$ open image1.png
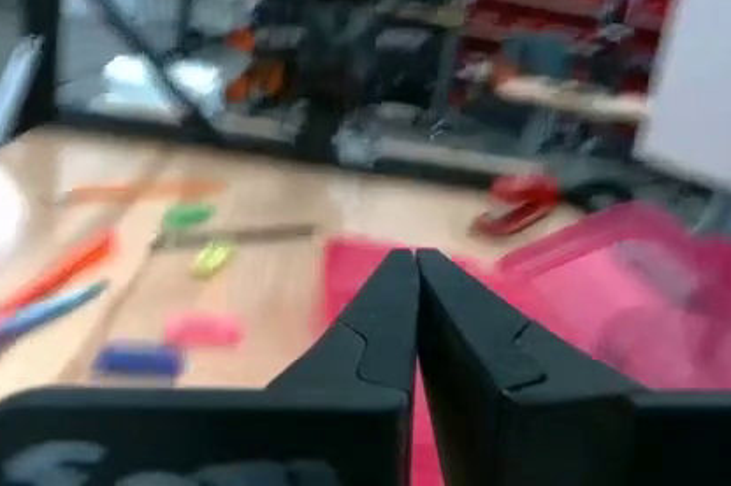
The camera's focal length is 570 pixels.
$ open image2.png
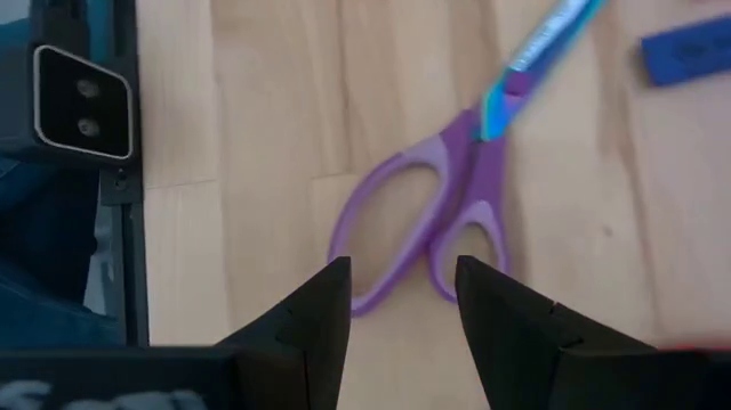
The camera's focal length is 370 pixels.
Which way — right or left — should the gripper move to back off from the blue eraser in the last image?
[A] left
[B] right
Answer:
A
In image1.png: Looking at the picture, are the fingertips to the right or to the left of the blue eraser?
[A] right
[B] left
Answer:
A
